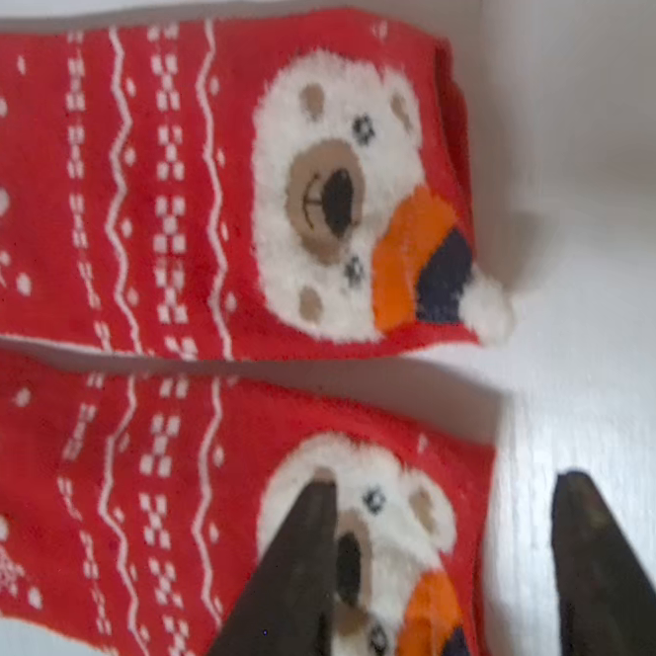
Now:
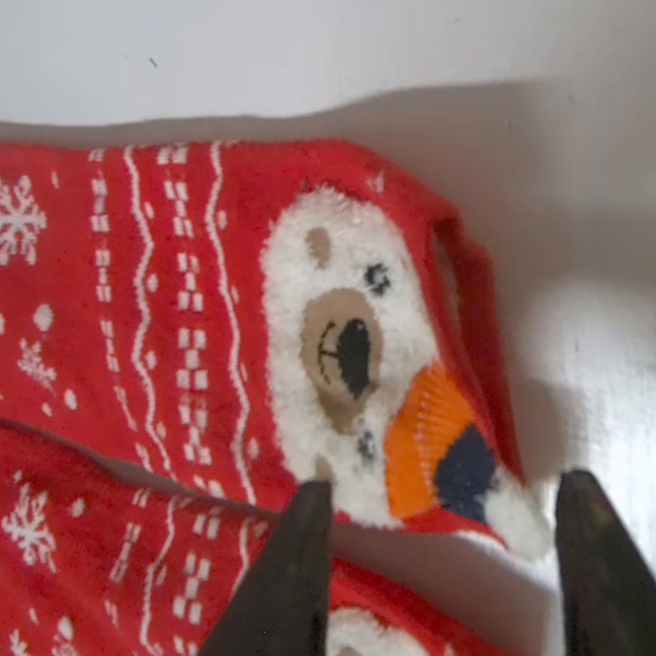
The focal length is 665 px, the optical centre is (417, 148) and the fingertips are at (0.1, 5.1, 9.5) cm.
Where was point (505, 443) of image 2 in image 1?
[477, 247]
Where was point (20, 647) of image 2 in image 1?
out of view
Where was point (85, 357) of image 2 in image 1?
[45, 238]
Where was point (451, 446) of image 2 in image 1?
[432, 254]
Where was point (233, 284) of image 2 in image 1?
[220, 147]
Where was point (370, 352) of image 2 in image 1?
[353, 195]
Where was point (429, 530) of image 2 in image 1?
[406, 345]
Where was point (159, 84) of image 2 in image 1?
out of view
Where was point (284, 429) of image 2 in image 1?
[267, 274]
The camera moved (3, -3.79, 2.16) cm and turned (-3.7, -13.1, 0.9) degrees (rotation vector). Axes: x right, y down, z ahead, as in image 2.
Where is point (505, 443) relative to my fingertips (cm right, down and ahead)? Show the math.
In image 1: (477, 247)
Lens distortion: small
Corrected for the turn = (477, 247) rotated by (3.7, 13.1, -0.9) degrees = (637, 205)
Parallax in y = 205 - 443 = -238 px
Pixels from centre = 205 - 148 = 57 px
Depth = (focal length * move down - pixels from centre * move ahead) / parallax = (665 * (-3.79) - 57 * 2.16) / (-238) = (-2520.35 - 123.12) / (-238) = -2643.47 / (-238) = 11.1 cm
Right of the camera: about 1.5 cm
Down from the camera: about 4.6 cm
Offset = (right, down, depth) - fingertips = (1.5, 4.6, 11.1) - (0.1, 5.1, 9.5) = (1.4, -0.5, 1.6) cm
Between the fingers? no
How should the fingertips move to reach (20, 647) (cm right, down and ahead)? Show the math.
In image 1: out of view, so can't triangulate
Depth by eye: about 20.0 cm
Right of the camera: about -12.0 cm
Down from the camera: about 14.1 cm
Offset = (right, down, depth) - fingertips = (-12.0, 14.1, 20.0) - (0.1, 5.1, 9.5) = (-12.1, 9.0, 10.5) cm
Between the fingers? no
